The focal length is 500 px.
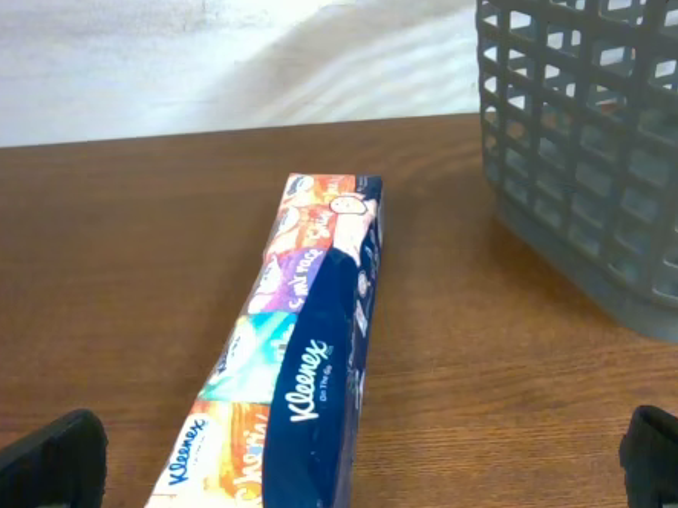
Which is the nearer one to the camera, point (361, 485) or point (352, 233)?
point (361, 485)

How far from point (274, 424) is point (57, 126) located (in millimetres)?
562

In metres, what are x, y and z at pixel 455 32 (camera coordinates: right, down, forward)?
(0.132, -0.249, 0.552)

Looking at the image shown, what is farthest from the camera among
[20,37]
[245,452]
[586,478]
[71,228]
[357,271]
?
[20,37]

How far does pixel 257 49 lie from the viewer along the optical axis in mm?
569

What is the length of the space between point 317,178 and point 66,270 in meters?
0.222

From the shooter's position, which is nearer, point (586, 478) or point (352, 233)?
point (586, 478)

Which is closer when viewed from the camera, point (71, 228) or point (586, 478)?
point (586, 478)

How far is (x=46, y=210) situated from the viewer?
0.510 m

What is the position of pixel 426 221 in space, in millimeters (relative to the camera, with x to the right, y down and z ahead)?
(77, -29, 428)

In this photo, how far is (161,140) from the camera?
0.619 meters

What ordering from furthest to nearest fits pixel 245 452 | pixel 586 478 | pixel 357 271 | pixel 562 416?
pixel 357 271
pixel 562 416
pixel 586 478
pixel 245 452

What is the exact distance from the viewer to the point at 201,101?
1.984 ft

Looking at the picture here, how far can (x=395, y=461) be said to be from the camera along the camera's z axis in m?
0.258

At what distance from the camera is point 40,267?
433mm

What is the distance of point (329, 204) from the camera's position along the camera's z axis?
353 millimetres

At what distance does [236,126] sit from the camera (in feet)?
2.041

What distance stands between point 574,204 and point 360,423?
0.630ft

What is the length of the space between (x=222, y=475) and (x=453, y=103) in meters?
0.516

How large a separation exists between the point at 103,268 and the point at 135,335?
0.095 meters

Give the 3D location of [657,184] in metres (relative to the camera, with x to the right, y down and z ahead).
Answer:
(0.156, -0.034, 0.230)

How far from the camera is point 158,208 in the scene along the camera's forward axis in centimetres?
48.9

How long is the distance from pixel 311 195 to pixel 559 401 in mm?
215
